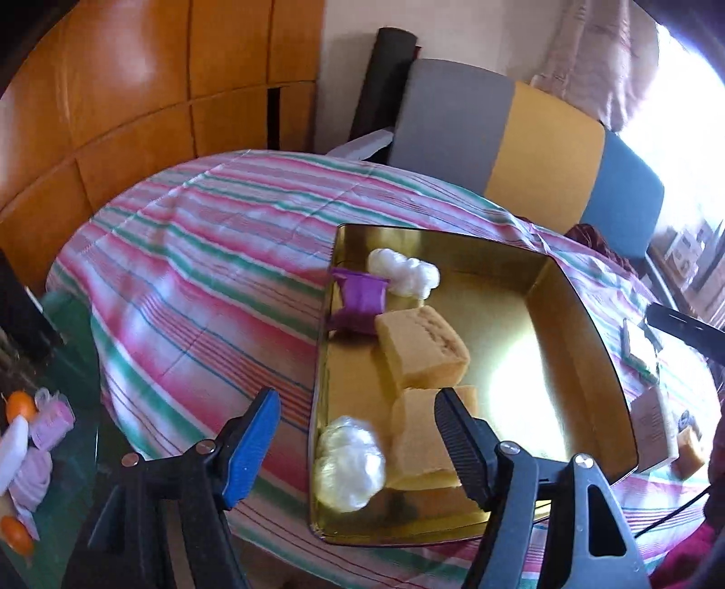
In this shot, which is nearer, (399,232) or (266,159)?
(399,232)

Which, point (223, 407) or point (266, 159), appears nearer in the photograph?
point (223, 407)

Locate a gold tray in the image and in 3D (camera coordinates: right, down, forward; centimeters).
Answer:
(585,317), at (25.0, 0.2, 22.9)

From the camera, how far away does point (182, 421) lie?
179mm

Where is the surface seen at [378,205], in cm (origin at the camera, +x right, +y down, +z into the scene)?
(3.4, -17.6, 41.6)

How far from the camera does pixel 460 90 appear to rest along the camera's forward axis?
0.679 meters

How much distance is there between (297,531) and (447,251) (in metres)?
0.305

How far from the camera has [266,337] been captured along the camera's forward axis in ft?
0.791

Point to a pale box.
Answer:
(653, 426)

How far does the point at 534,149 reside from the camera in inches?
26.72

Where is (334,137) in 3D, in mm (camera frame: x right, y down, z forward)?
(-114, -909, 1210)

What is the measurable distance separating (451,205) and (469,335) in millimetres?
288

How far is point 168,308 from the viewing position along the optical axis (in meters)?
0.249

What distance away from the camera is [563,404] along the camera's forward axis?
21.4cm

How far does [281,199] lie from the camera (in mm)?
407

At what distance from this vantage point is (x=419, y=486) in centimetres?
15.6

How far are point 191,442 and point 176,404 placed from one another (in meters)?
0.036

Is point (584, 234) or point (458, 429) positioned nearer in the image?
point (458, 429)

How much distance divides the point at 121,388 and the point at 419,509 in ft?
0.889
